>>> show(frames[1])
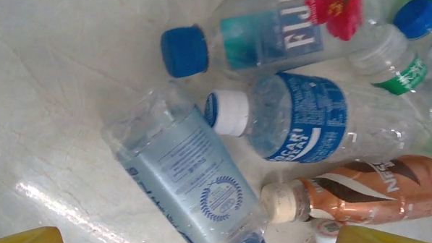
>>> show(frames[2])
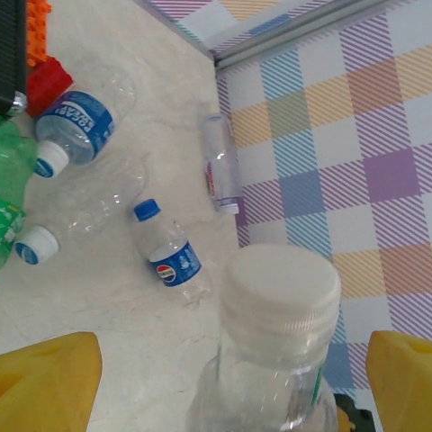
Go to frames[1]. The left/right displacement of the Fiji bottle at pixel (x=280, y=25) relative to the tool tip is 5.1cm right.
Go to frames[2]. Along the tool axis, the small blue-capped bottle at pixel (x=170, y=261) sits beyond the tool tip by 31.2cm.
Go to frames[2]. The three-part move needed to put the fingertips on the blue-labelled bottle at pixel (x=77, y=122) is 14.6cm left, 0.6cm up and 27.6cm forward.
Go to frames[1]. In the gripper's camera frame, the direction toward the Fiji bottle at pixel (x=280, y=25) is up.
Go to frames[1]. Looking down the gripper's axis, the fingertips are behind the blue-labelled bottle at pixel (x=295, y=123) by 9.4cm.
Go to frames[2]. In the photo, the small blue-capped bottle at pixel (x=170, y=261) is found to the left of the gripper.
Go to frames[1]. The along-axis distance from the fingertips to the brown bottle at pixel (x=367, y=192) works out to 11.4cm.
